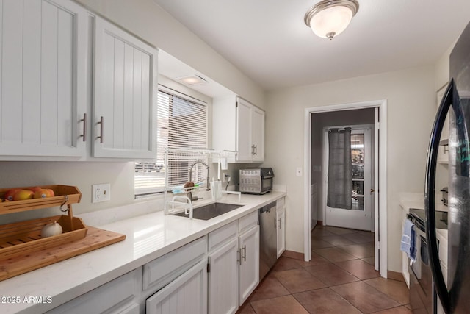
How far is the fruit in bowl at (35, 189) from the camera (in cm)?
101.4
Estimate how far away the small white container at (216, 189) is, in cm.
237.3
